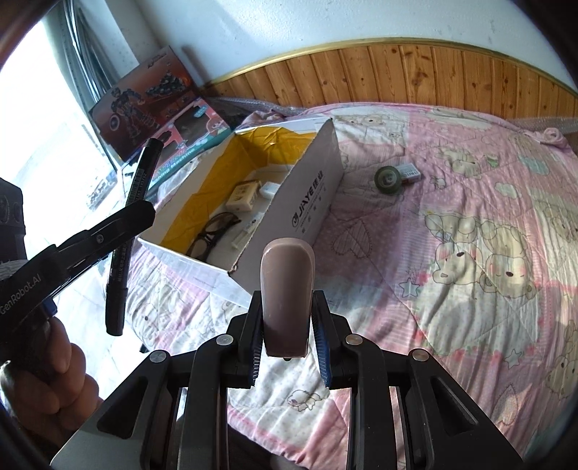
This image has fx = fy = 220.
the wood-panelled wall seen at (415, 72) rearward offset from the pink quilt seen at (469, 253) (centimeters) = 18.6
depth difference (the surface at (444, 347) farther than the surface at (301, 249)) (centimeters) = 8.1
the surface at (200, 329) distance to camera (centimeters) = 30.1
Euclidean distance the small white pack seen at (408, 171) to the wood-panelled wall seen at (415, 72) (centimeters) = 38.4
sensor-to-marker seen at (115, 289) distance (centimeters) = 10.6
